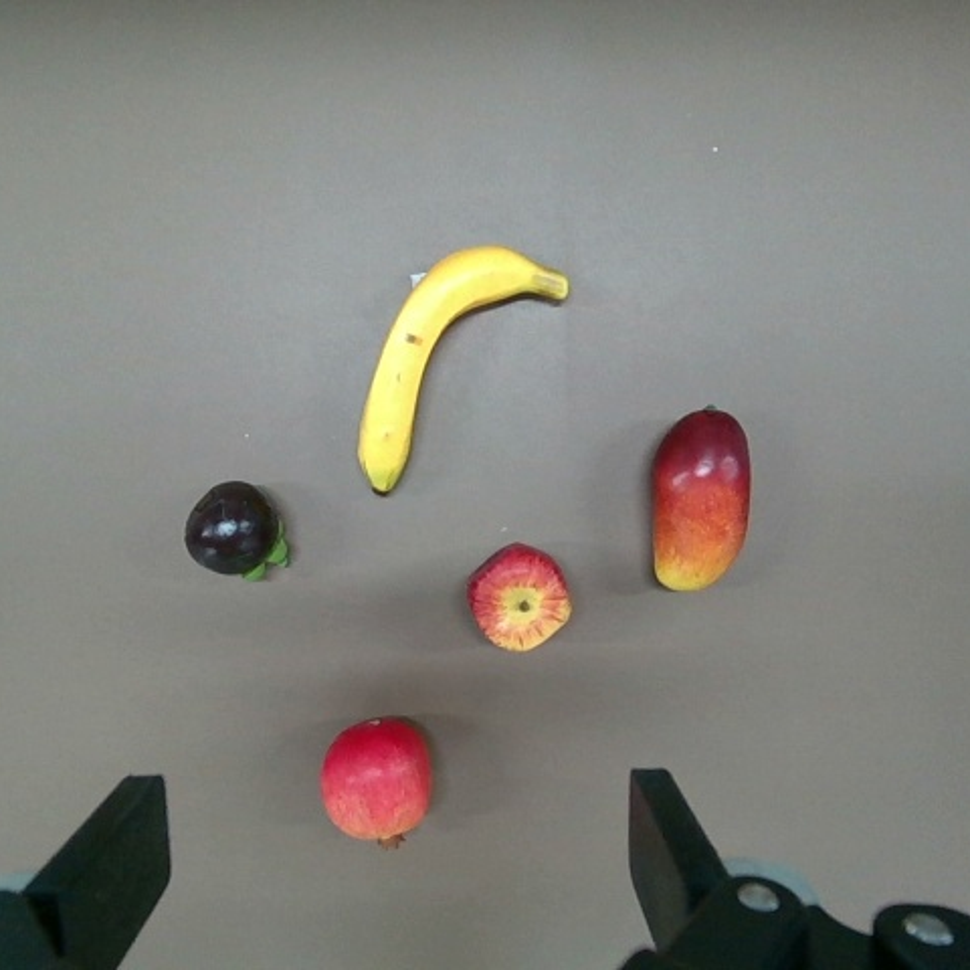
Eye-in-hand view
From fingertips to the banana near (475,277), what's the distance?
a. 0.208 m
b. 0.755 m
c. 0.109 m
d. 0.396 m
d
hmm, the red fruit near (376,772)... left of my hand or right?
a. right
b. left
b
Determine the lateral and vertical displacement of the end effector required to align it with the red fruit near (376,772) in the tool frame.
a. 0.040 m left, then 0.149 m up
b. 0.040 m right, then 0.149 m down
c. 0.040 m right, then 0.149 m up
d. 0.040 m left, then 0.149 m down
d
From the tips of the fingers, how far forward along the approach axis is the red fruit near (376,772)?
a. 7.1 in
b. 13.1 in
b
